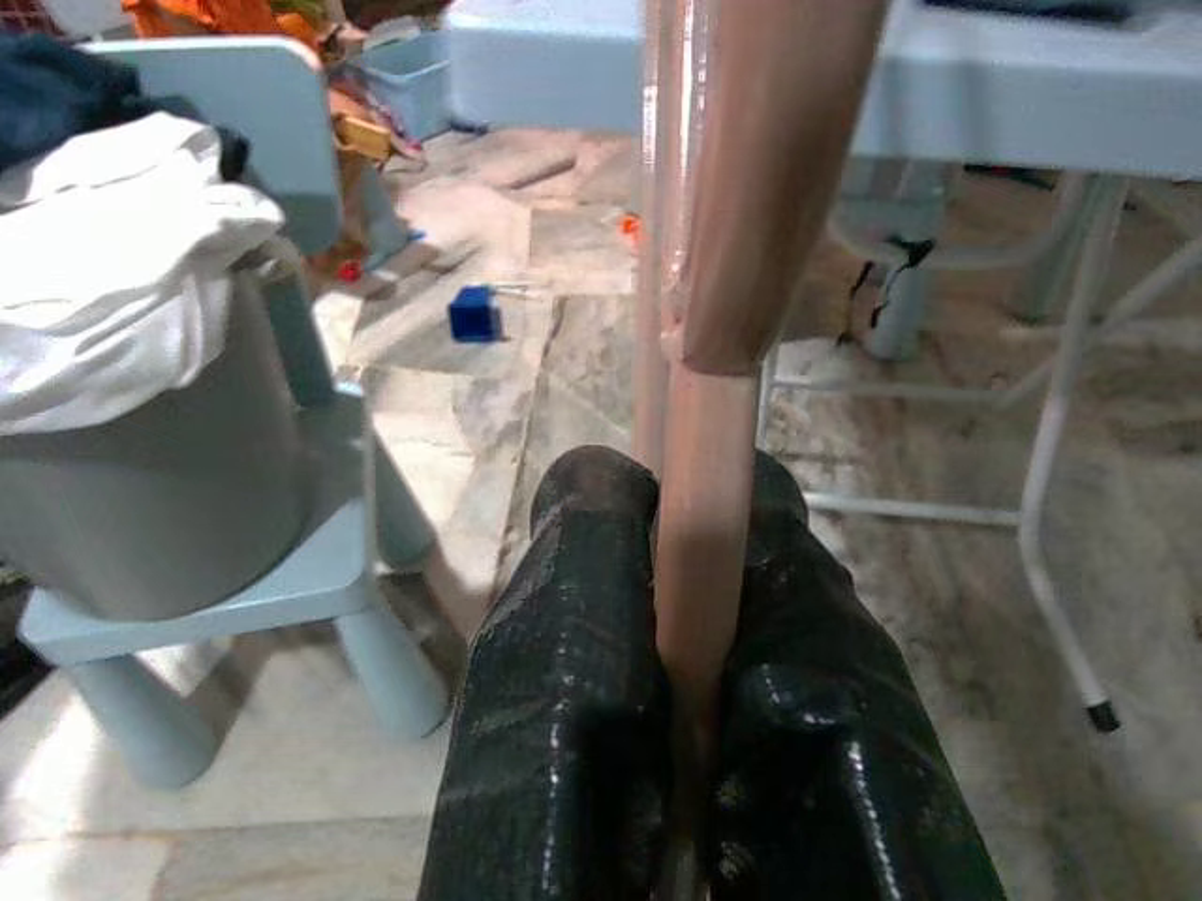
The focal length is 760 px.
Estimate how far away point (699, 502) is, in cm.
5.9
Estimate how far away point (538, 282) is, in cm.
142.5
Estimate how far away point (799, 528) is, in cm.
7.0
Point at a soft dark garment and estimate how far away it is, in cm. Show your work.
Position in the image: (566, 661)
Opposite edges: (470, 666), (666, 703)
Span in the image = sqrt((666 - 470)**2 + (703 - 666)**2) = 199 px
Actual span ~ 1.6 cm
Depth = focal length * actual span / span in the image = 760 * 1.6 / 199 = 6.1 cm
